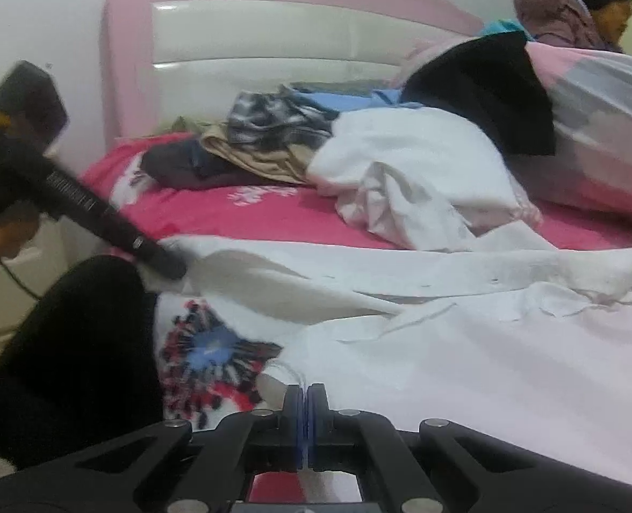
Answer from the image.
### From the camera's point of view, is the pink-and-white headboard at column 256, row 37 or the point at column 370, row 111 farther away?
pink-and-white headboard at column 256, row 37

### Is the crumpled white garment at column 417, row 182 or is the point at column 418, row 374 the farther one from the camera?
crumpled white garment at column 417, row 182

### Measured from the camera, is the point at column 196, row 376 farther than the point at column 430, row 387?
yes

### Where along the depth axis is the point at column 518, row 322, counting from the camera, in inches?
11.3

